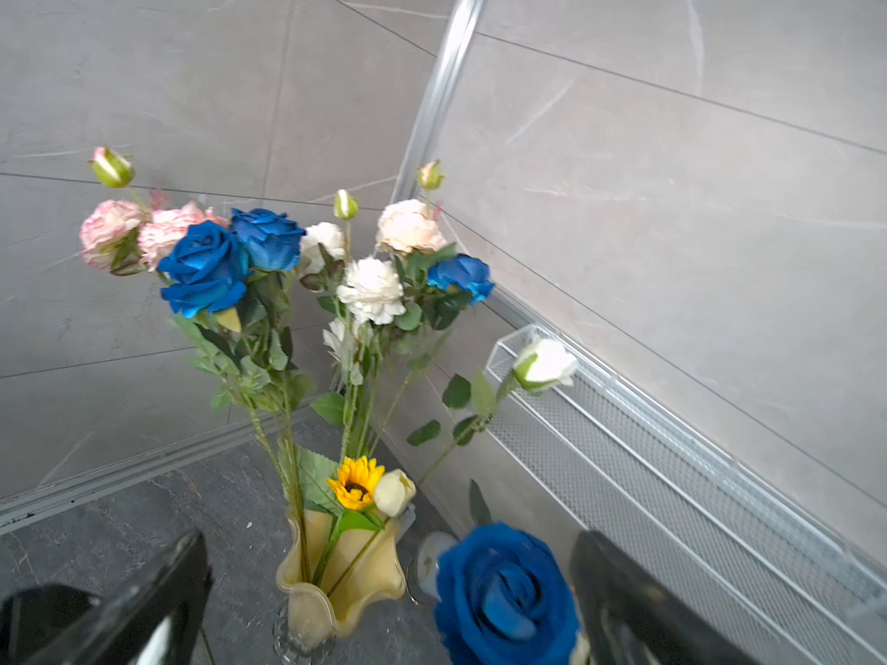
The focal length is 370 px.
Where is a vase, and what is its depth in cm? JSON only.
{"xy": [319, 617], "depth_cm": 36.8}
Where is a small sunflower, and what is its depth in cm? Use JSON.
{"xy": [360, 474], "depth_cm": 43.7}
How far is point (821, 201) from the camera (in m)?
0.367
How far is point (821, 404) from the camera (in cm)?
38.8
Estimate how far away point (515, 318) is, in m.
0.599
